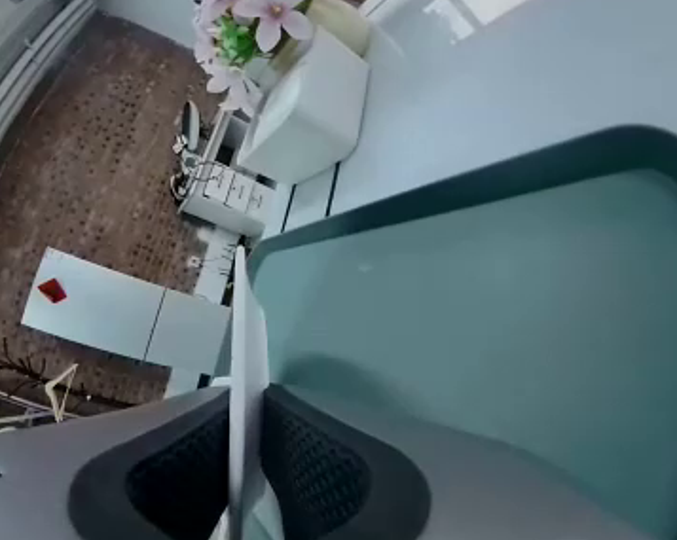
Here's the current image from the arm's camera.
Between the spot at pixel (148, 381) and the placemat located at (514, 324), the one that comes first in depth is the placemat located at (514, 324).
The spot at pixel (289, 360) lies at roughly 21.8 centimetres from the camera.
In the real scene, the placemat located at (514, 324) and the spot at pixel (289, 360) are separated by 15.9 centimetres, point to point.
The spot at pixel (50, 222) lies at roughly 155.3 centimetres from the camera.
The straight-line distance between the spot at pixel (440, 122) and the spot at pixel (133, 99) is 309.2 centimetres.
The depth at the spot at pixel (4, 230) is 128.9 centimetres.
